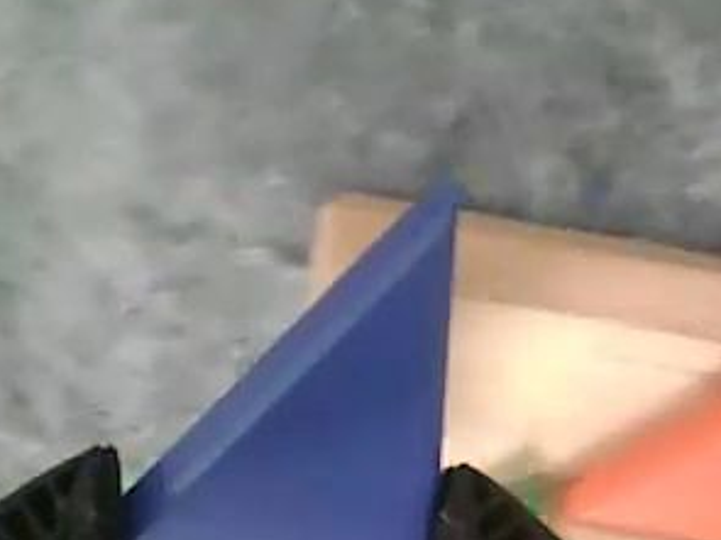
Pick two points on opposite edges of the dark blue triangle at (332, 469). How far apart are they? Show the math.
Real size ≈ 3.3 cm
Endpoints: (153, 468), (441, 470)
Size in the image = √((441 - 153)² + (470 - 468)²) = 288 px
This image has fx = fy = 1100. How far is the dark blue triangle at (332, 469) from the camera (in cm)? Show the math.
Depth = focal length · real size / size in the image = 1100 · 3.3 / 288 = 12.6 cm
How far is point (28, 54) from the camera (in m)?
0.165
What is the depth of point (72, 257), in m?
0.172
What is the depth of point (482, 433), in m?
0.163
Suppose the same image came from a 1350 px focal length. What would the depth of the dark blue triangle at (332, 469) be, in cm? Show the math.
Depth = focal length · real size / size in the image = 1350 · 3.3 / 288 = 15.5 cm
